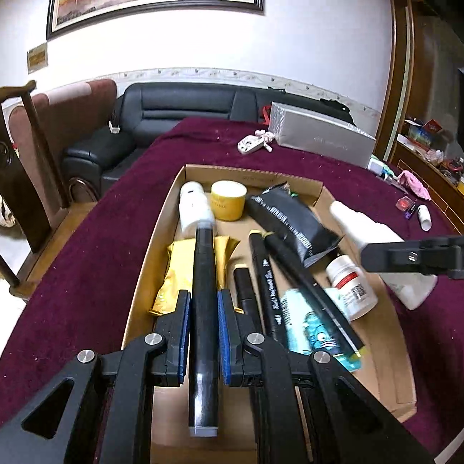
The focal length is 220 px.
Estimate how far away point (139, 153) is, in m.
1.267
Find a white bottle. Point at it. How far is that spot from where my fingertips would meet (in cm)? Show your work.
Where the fingertips would meet: pixel (200, 298), depth ≈ 13.1 cm
White bottle: pixel (195, 210), depth ≈ 19.9 cm
Forward = object depth - fingertip depth = 19.9 - 13.1 = 6.8 cm
Right of the fingertips ≈ -0.5 cm
Down from the fingertips ≈ -6.3 cm
Straight-line distance = √(forward² + right² + down²) = √(6.8² + (-0.5)² + (-6.3)²) = 9.3 cm
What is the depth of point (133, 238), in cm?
20.7
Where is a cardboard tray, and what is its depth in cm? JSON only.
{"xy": [171, 405], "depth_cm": 10.5}
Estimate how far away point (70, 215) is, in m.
0.647
